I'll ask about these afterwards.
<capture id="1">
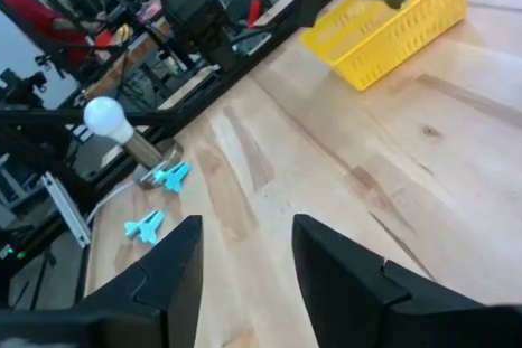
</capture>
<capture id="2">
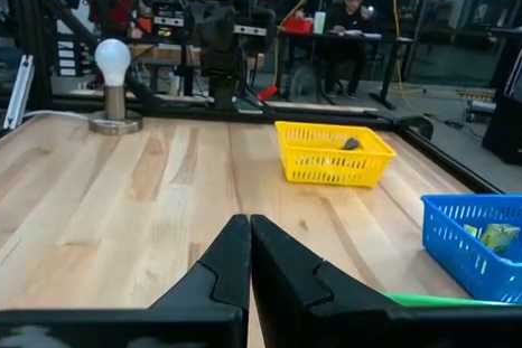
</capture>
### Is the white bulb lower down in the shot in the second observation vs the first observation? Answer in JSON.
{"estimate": "no"}

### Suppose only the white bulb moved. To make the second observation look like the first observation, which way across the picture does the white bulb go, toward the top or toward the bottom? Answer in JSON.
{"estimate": "toward the bottom"}

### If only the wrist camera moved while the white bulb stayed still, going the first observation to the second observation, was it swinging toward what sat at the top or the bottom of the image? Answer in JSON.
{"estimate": "the bottom"}

